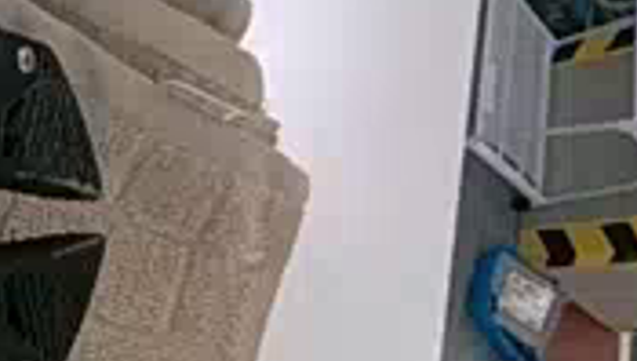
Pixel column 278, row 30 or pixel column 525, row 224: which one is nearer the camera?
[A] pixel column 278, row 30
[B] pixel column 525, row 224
A
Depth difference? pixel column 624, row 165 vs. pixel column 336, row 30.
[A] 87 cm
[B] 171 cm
B
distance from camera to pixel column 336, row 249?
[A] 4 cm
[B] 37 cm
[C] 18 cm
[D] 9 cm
B
